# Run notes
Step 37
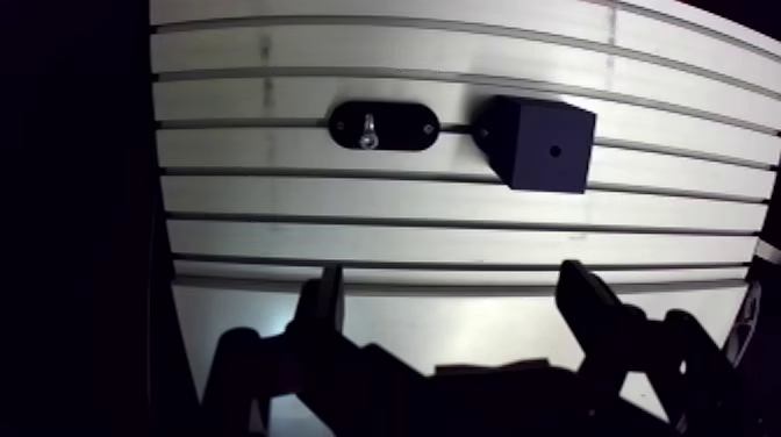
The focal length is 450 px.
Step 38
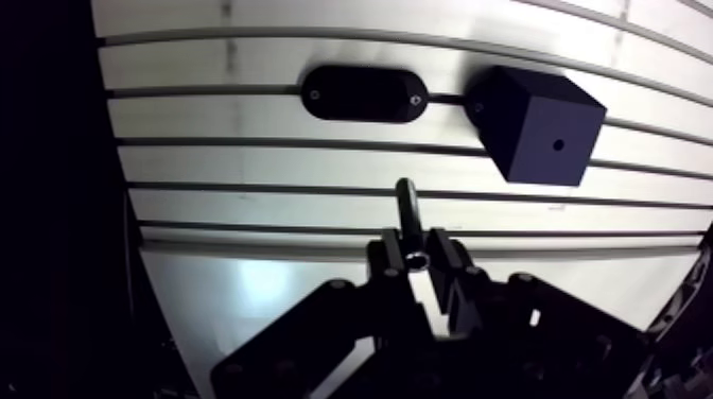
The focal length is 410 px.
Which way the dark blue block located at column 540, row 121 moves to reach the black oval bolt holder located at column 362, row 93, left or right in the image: left.
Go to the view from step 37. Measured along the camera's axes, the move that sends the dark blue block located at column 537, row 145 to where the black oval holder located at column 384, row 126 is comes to 13 centimeters left, 2 centimeters up and 5 centimeters forward.
